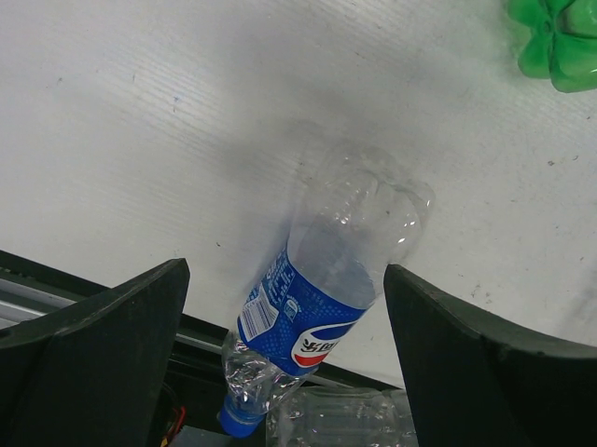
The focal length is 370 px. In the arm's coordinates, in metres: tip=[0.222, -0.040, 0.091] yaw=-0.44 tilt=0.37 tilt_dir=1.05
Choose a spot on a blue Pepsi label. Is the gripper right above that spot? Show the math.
Blue Pepsi label: pixel (289, 321)
Spot straight below the gripper: (285, 189)
Offset right in the picture ≈ 0.001 m
Offset up in the picture ≈ -0.064 m
Picture right, in the arm's axes = (cos(yaw), sin(yaw)) = (cos(-0.44), sin(-0.44)) = (0.905, -0.426)
Picture up, in the arm's axes = (-sin(yaw), cos(yaw)) = (0.426, 0.905)
Move = offset right × picture right + offset up × picture up = 0.001 × (0.905, -0.426) + (-0.064) × (0.426, 0.905) = (-0.026, -0.058) m
Target = tip + move = (0.222, -0.040) + (-0.026, -0.058) = (0.196, -0.098) m
Distance to move = √((-0.026)² + (-0.058)²) = 0.064 m
Lined up (within 0.02 m)? 0.064 ≥ 0.02, so no
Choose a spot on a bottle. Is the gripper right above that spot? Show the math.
Bottle: pixel (361, 213)
Spot straight below the gripper: (285, 189)
Offset right in the picture ≈ 0.046 m
Offset up in the picture ≈ -0.016 m
Picture right, in the arm's axes = (cos(yaw), sin(yaw)) = (cos(-0.44), sin(-0.44)) = (0.905, -0.426)
Picture up, in the arm's axes = (-sin(yaw), cos(yaw)) = (0.426, 0.905)
Move = offset right × picture right + offset up × picture up = 0.046 × (0.905, -0.426) + (-0.016) × (0.426, 0.905) = (0.035, -0.034) m
Target = tip + move = (0.222, -0.040) + (0.035, -0.034) = (0.257, -0.074) m
Distance to move = √(0.035² + (-0.034)²) = 0.049 m
Lined up (within 0.02 m)? 0.049 ≥ 0.02, so no
